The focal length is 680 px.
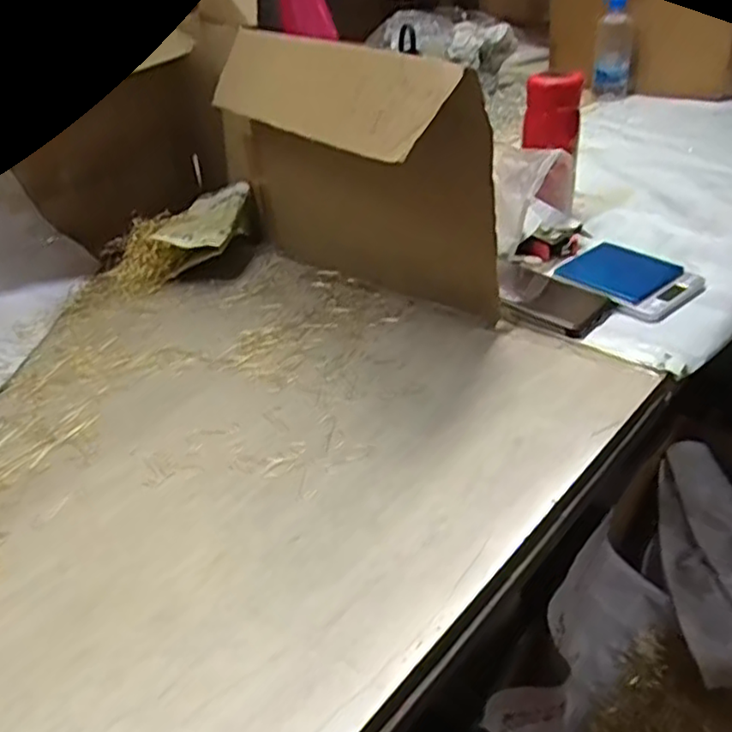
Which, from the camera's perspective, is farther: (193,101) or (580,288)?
(193,101)

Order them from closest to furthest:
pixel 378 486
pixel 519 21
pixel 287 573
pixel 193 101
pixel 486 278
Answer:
1. pixel 287 573
2. pixel 378 486
3. pixel 486 278
4. pixel 193 101
5. pixel 519 21

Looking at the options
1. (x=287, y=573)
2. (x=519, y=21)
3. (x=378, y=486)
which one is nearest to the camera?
(x=287, y=573)

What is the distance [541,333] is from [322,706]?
1.376 feet

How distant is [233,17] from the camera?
2.721ft

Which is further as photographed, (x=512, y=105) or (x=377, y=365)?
(x=512, y=105)

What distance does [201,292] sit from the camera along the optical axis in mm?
829

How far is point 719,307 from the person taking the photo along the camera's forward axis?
72.8cm

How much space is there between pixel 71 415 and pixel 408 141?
1.300ft

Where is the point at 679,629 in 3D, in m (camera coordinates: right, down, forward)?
(0.402, 0.338, 0.876)

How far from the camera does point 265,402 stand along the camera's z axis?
0.625m

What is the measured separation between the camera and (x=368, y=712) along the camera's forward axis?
0.385m

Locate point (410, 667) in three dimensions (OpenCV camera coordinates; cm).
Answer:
(2.6, 17.7, 40.2)

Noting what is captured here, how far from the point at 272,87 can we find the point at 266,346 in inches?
10.41

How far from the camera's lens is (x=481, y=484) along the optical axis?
518mm

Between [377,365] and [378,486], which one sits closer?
[378,486]

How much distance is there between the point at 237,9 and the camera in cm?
81.8

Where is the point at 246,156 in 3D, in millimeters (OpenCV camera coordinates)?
(-154, -270, 880)

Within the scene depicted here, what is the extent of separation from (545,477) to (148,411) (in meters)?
0.360

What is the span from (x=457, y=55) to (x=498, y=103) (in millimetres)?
140

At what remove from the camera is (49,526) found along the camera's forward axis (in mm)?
521

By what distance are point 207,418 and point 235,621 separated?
8.70 inches

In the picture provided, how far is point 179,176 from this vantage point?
1.009 m
